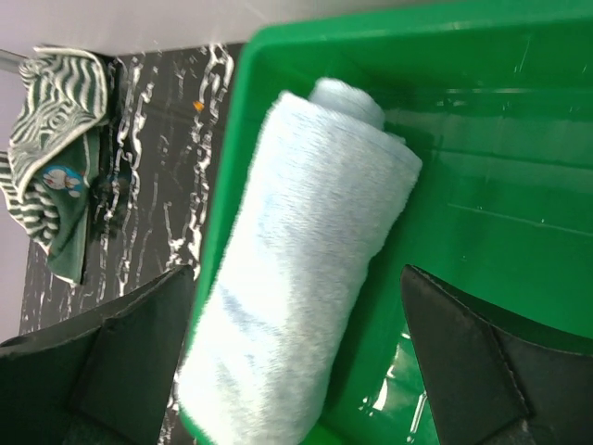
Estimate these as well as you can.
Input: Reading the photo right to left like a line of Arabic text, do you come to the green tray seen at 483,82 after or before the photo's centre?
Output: before
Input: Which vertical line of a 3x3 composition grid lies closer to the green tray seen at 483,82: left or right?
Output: right
